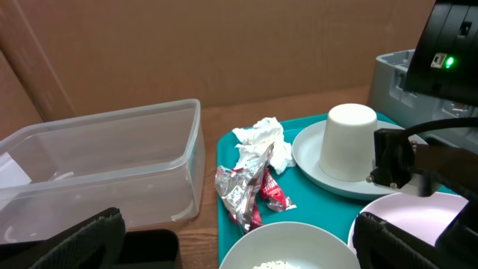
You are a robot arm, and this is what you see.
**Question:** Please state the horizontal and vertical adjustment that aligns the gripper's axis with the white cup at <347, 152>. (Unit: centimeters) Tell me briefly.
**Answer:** The gripper should go 13.5 cm right and 8.0 cm down.

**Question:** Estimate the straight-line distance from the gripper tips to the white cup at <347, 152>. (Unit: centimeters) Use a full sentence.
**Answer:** The white cup at <347, 152> is located 24.7 cm from the end effector's fingertips.

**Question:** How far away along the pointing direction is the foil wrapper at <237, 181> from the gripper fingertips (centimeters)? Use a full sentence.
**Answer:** The along-axis distance from the fingertips to the foil wrapper at <237, 181> works out to 16.8 cm.

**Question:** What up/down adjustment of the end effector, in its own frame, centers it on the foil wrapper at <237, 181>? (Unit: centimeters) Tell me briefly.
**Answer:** Shift 10.7 cm down.

